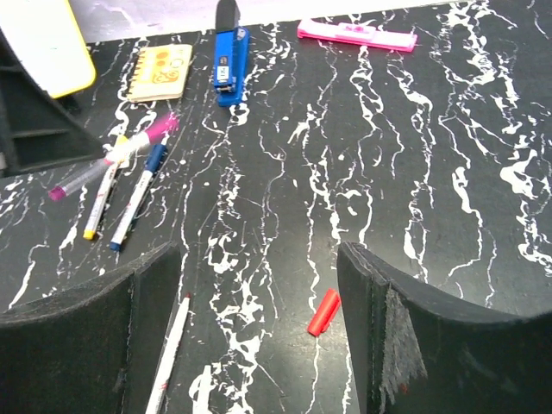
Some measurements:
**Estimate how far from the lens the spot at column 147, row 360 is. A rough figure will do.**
11 cm

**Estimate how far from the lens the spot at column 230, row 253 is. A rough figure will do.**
35 cm

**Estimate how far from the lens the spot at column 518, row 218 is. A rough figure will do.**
31 cm

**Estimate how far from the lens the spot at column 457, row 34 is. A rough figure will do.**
44 cm

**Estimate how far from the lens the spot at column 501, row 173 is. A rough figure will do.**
34 cm

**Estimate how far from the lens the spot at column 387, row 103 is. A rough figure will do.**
40 cm

